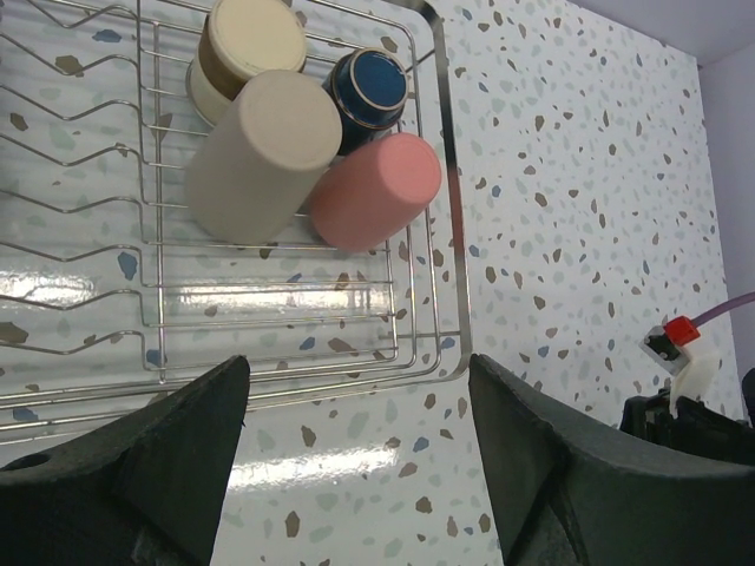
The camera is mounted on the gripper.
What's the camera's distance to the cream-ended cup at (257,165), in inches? 9.9 in
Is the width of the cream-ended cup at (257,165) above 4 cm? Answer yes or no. yes
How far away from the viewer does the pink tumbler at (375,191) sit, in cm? 31.4 cm
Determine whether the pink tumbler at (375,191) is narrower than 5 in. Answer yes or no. yes
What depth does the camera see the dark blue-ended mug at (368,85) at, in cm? 34.0 cm
